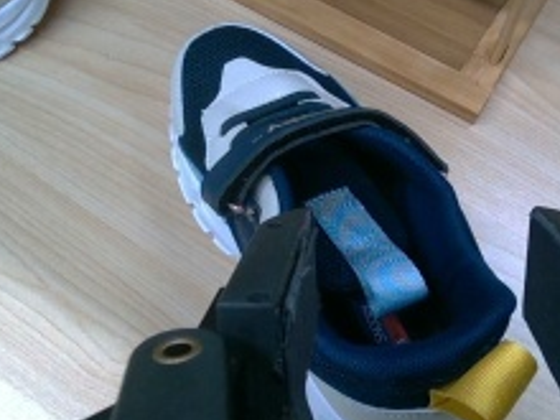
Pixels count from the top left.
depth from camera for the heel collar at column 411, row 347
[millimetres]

147

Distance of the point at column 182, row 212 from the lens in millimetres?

278

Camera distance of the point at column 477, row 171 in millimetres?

276

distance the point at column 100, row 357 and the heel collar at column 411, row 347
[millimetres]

155

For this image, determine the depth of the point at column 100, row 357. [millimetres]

252

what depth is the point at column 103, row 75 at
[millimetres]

315

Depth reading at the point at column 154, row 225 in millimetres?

276

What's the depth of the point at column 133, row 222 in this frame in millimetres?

277

